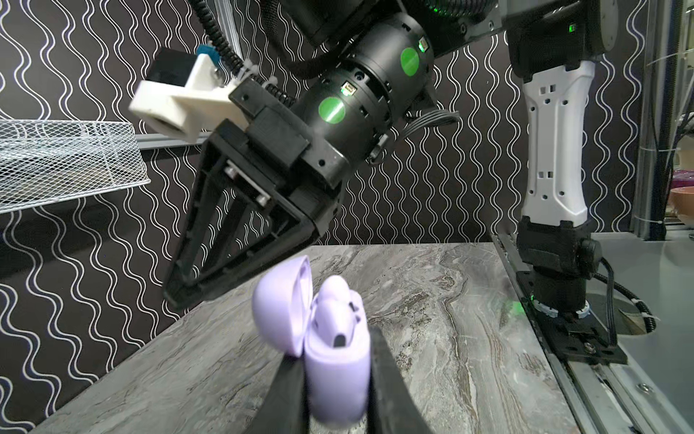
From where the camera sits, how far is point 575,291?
34.3 cm

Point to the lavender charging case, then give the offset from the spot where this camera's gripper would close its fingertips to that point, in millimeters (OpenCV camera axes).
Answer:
[336,371], offset (0, -8, -28)

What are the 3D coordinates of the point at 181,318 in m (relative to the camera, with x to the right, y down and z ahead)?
(-0.377, 0.256, 0.572)

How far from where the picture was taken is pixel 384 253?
2.280 feet

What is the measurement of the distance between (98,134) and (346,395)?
0.537 metres

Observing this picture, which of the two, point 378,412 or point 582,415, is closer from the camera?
point 378,412

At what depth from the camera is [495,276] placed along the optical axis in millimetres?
500

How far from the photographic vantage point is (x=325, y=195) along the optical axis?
0.408ft

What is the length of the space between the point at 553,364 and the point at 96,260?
2.588 ft

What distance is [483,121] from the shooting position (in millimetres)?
610

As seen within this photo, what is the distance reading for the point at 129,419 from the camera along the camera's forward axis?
352 mm

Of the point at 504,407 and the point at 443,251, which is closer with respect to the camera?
the point at 504,407

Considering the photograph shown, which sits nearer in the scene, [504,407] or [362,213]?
[504,407]

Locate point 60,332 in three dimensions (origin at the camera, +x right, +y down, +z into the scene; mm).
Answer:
(-499, 218, 432)

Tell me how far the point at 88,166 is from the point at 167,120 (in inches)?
14.87

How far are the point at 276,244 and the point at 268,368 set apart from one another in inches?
14.51

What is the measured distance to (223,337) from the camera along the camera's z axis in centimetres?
48.1

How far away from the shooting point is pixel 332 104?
0.137 meters
